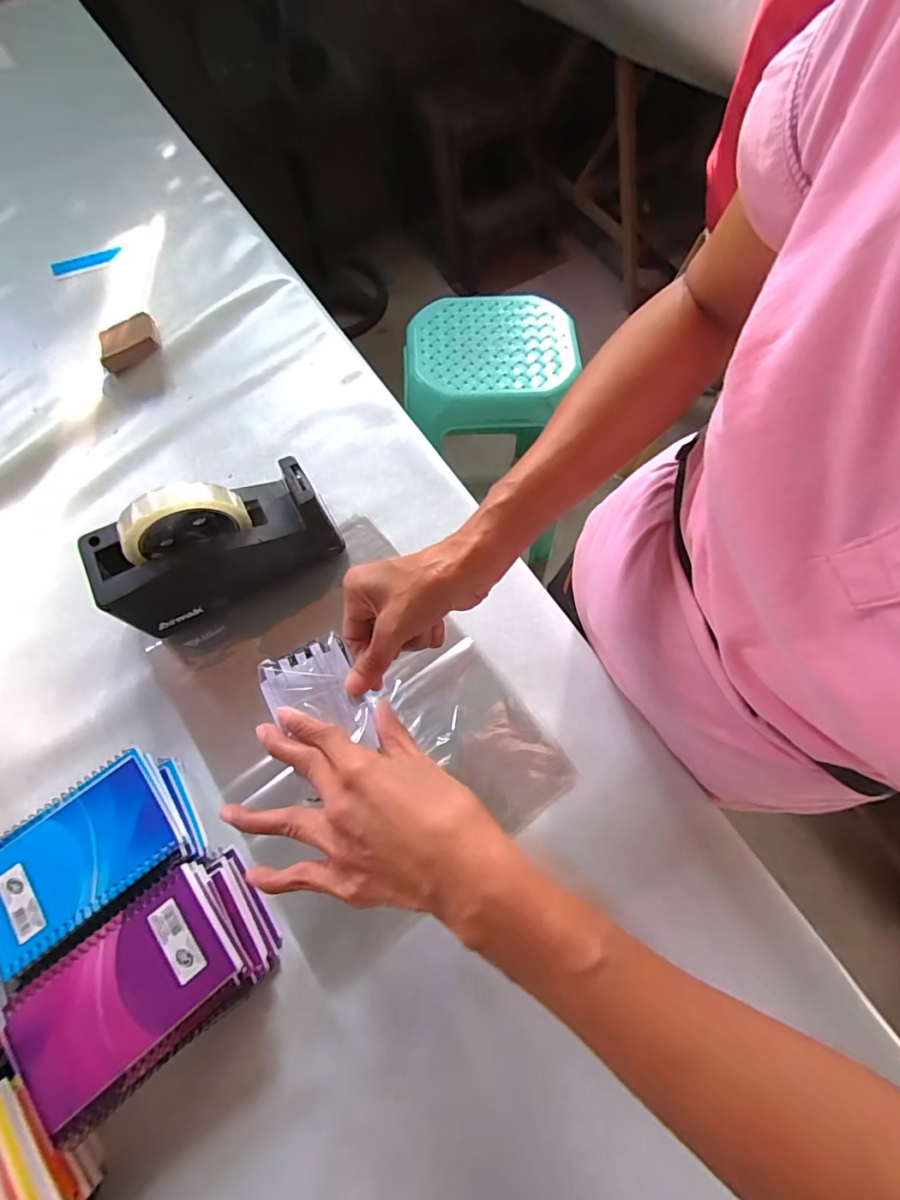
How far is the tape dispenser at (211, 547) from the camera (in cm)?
44.2
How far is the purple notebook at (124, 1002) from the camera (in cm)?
32.8
